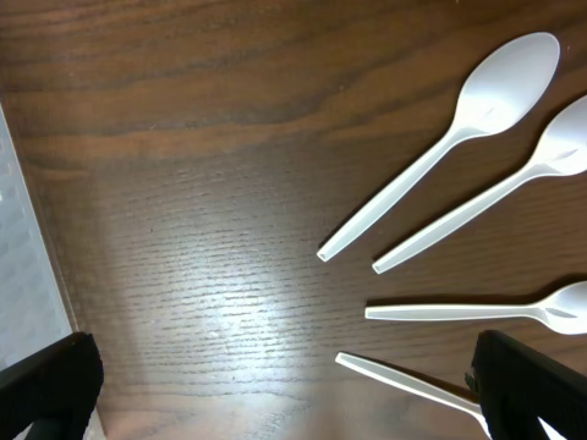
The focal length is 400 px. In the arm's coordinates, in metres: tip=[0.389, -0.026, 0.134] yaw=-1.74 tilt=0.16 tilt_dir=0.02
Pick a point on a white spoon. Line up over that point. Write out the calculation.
White spoon: at (504, 87)
Going straight down, the gripper lands at: (287, 212)
Error right in the image ≈ 0.111 m
Error up in the image ≈ 0.072 m
Image right, in the arm's axes = (cos(yaw), sin(yaw)) = (cos(-1.74), sin(-1.74)) = (-0.168, -0.986)
Image up, in the arm's axes = (-sin(yaw), cos(yaw)) = (0.986, -0.168)
Move = error right · image right + error up · image up = 0.111 · (-0.168, -0.986) + 0.072 · (0.986, -0.168) = (0.052, -0.122) m
Target = tip + move = (0.389, -0.026) + (0.052, -0.122) = (0.441, -0.148) m
Distance to move = √(0.052² + (-0.122)²) = 0.133 m
Already lined up (within 0.02 m)? 0.133 ≥ 0.02, so no
